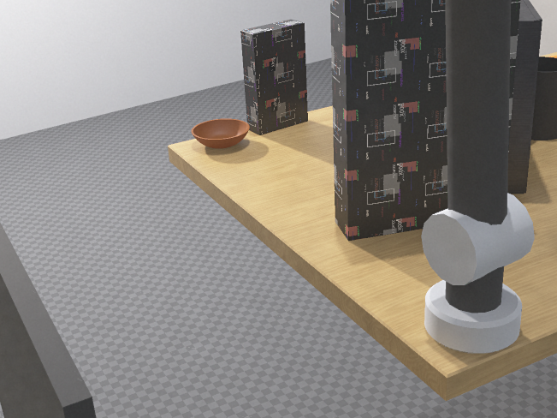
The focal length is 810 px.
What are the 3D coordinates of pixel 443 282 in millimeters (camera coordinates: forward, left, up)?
(797, -162, -72)

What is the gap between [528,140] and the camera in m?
1.01

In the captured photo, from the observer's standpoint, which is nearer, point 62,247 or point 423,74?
point 423,74

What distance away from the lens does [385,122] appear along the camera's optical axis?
2.947 ft

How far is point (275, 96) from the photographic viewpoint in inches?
49.78

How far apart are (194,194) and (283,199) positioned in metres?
1.92

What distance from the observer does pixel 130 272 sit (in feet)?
8.13

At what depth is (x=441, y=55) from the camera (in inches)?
34.64

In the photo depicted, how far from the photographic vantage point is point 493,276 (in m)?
0.73

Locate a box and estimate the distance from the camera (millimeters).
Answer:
(275, 75), 1251 millimeters

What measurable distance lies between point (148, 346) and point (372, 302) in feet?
4.58

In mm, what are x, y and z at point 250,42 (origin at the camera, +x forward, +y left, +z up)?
(1215, 42, 250)

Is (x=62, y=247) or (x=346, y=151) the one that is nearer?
(x=346, y=151)

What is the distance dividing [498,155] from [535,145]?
0.53 m

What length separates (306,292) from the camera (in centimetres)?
233.0

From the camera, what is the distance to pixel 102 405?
1925mm

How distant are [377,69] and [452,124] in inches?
7.91

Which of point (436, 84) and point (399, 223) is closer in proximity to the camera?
point (436, 84)
